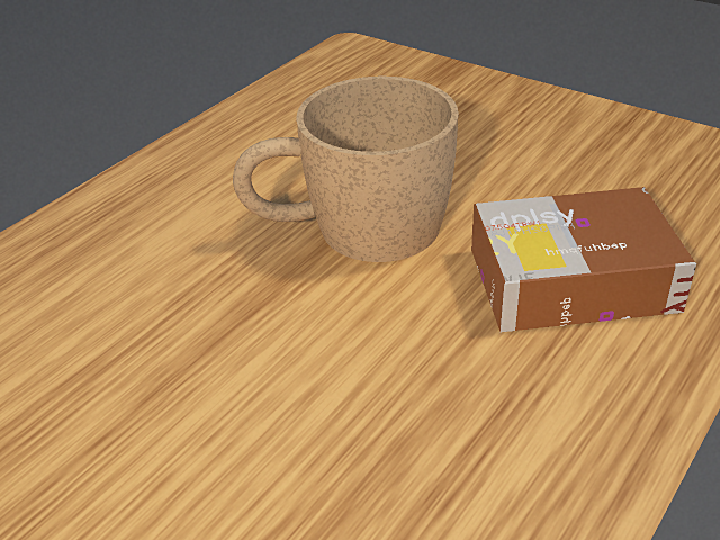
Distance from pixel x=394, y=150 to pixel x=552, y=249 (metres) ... 0.091
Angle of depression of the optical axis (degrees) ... 39
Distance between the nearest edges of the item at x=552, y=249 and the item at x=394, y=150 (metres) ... 0.016
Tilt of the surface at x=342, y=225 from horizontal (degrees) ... 81
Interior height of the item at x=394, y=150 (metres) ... 0.069
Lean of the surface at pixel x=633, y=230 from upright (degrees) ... 90
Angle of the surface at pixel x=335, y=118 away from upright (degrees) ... 2
